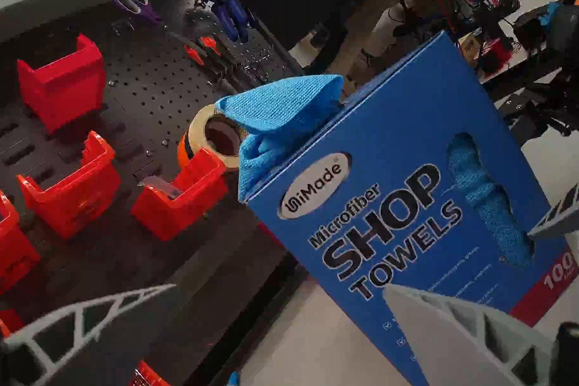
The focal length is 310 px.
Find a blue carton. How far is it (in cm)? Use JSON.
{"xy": [370, 205], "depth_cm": 21.2}
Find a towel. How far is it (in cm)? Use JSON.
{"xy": [280, 113], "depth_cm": 22.9}
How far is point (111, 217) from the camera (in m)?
0.483
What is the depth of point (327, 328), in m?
0.450
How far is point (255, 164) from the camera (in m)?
0.261
